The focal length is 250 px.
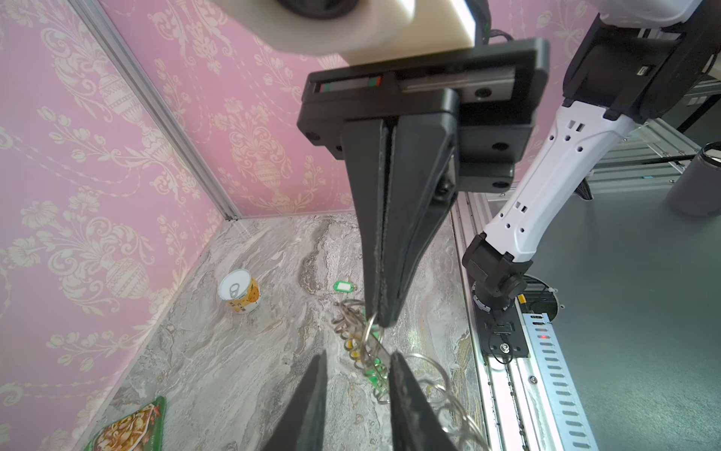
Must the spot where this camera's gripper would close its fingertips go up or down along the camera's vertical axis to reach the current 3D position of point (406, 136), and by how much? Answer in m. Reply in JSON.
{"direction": "up", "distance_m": 0.081}

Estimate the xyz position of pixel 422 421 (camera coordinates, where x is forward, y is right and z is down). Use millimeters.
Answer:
(63, 16, 47)

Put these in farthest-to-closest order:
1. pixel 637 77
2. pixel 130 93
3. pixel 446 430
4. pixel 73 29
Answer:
pixel 130 93, pixel 73 29, pixel 446 430, pixel 637 77

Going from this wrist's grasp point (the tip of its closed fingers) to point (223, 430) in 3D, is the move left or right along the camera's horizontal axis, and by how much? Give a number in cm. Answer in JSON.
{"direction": "left", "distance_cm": 23.0}

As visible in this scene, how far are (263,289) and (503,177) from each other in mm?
603

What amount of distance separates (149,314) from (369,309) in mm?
758

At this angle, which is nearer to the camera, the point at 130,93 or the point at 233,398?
the point at 233,398

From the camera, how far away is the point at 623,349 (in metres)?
0.387

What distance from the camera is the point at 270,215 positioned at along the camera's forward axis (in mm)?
890

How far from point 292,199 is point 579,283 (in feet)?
2.426

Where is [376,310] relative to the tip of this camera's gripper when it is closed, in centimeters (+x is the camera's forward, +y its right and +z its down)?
(1.1, 0.8, -1.6)

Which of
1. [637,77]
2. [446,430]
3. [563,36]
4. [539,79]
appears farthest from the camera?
[563,36]

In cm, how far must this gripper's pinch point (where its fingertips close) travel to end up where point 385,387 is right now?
38.0

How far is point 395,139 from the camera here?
0.320 ft

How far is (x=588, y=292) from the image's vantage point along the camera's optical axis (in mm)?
452

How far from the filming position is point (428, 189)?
0.095 meters

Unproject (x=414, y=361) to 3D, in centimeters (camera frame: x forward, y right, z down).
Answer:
(44.0, 9.8, 22.7)

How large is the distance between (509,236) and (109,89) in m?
0.848

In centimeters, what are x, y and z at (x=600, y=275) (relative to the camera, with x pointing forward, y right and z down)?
(46.6, 44.8, 9.4)

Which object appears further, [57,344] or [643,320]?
[57,344]

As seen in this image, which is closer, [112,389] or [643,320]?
[643,320]

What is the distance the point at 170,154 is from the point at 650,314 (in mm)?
1078

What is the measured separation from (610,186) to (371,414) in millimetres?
703

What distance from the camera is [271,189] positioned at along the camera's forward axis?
811 mm

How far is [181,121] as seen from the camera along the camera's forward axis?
68.8 centimetres

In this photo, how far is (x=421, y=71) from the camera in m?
0.101

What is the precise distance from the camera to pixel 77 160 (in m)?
0.505
